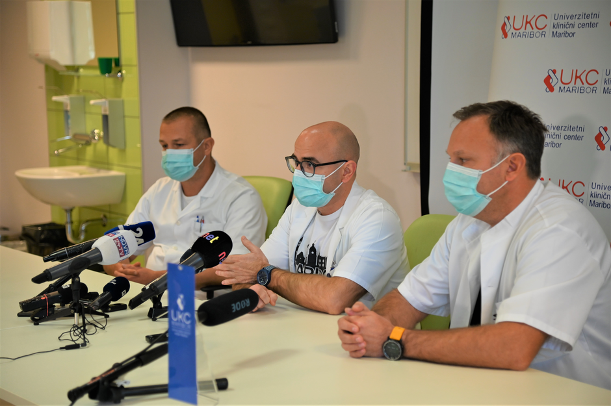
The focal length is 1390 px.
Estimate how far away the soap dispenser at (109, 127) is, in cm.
665.0
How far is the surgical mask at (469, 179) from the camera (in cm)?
297.0
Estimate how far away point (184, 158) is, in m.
4.220
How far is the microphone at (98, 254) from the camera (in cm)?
360.0
